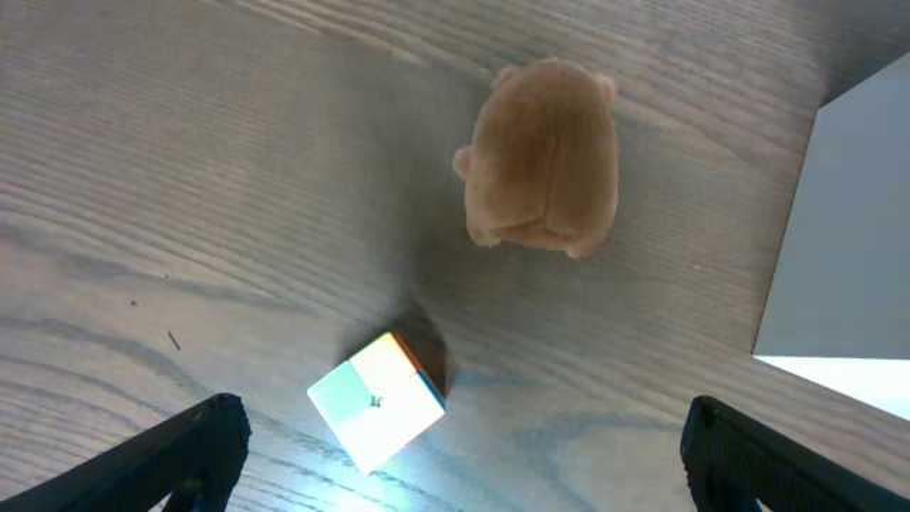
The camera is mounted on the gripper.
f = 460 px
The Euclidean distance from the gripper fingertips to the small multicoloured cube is 13.9cm.
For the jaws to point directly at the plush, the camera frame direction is up.
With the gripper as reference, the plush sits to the right.
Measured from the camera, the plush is 22.7cm away.
